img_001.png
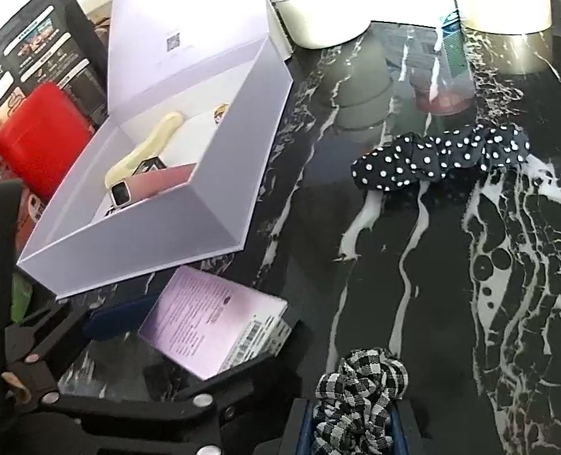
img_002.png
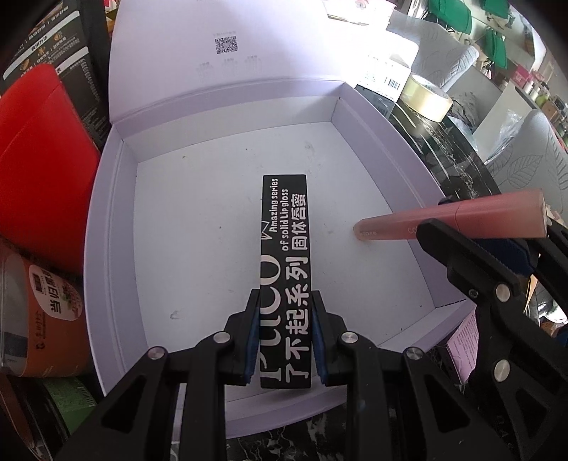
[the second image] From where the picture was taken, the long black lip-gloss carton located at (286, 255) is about 4.2 inches away.
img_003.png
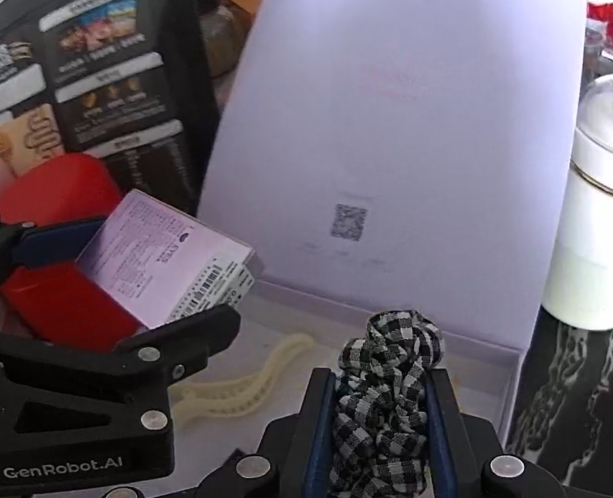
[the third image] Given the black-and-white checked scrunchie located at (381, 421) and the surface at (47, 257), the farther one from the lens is the surface at (47, 257).
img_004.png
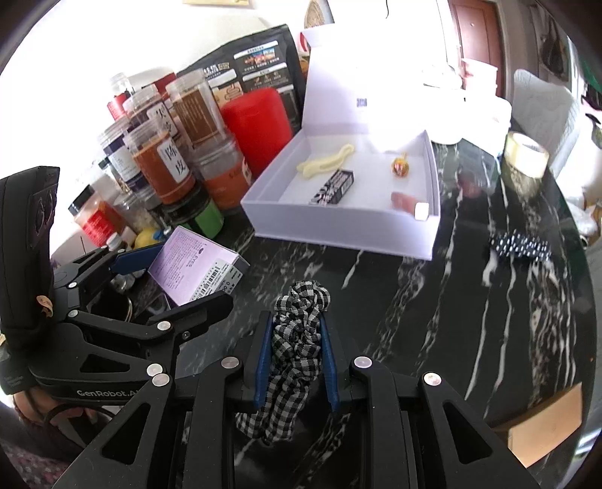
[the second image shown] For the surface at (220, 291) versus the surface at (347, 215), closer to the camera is the surface at (220, 291).
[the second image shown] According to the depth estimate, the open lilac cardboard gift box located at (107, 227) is 4.2 inches from the camera.
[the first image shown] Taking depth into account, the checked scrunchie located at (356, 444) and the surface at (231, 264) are 6.0 inches apart.
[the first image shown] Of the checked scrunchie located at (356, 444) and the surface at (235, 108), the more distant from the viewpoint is the surface at (235, 108).
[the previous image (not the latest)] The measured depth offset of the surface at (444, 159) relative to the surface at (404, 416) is 4.7 inches.
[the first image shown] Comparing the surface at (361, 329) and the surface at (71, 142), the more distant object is the surface at (71, 142).
